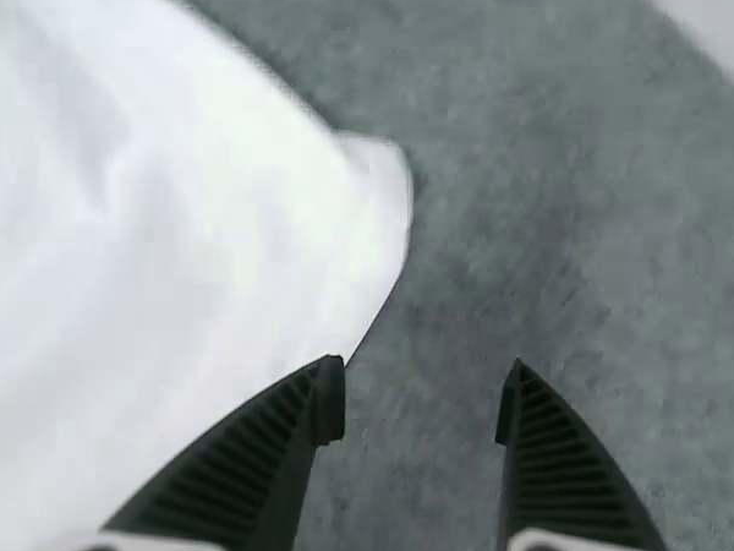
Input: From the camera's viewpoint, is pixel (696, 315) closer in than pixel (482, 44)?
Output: No.
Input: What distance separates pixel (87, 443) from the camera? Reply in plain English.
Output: It's about 20.1 cm away.
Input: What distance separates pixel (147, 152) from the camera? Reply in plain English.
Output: Somewhere near 20.5 cm.
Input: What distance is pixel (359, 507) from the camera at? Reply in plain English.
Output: Maybe 23.0 cm.
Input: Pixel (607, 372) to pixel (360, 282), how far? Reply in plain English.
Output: roughly 13.3 cm
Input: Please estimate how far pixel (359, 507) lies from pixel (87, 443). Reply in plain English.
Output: Around 10.8 cm.
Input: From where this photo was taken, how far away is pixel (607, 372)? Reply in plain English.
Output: Roughly 26.6 cm from the viewpoint.
